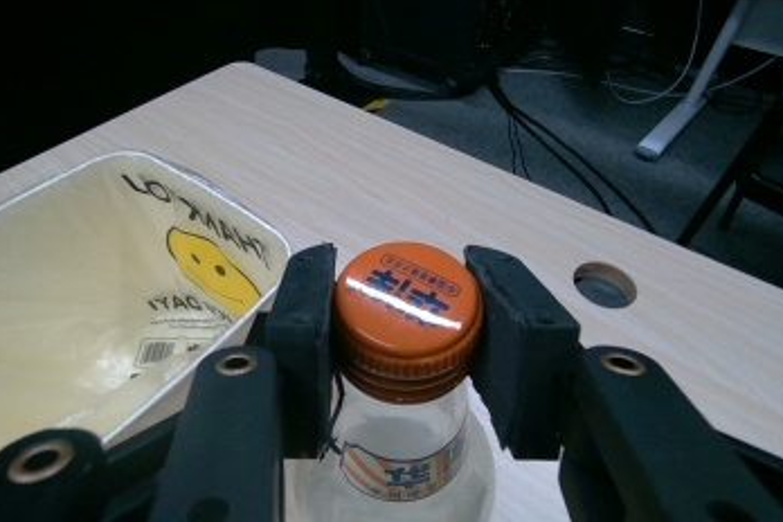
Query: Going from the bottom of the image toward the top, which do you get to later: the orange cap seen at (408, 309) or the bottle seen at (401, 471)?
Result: the orange cap
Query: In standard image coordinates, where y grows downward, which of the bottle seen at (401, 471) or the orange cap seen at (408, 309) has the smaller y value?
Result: the orange cap
